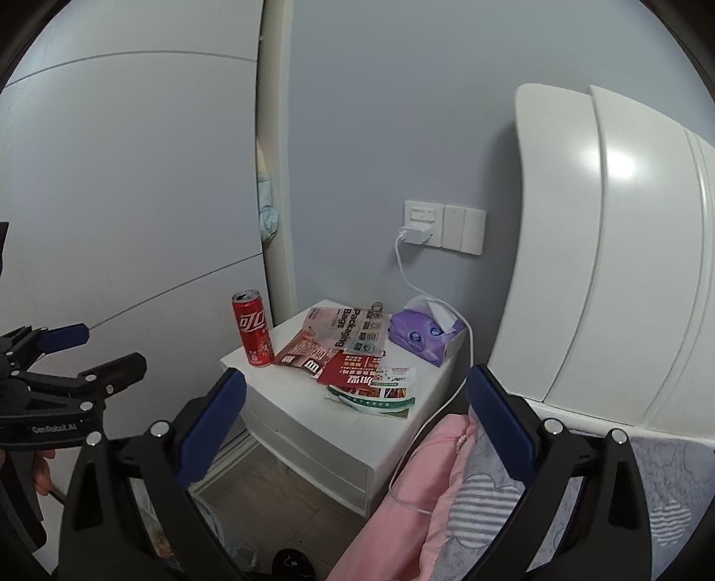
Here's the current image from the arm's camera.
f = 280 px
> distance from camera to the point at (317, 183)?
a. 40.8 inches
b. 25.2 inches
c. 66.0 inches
b
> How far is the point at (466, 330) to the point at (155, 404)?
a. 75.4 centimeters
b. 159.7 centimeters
a
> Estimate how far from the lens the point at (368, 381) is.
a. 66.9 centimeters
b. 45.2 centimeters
b
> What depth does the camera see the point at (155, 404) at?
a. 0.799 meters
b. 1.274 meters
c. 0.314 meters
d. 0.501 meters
d
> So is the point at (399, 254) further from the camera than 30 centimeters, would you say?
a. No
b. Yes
b
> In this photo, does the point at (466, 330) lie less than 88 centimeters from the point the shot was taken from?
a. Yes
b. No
a
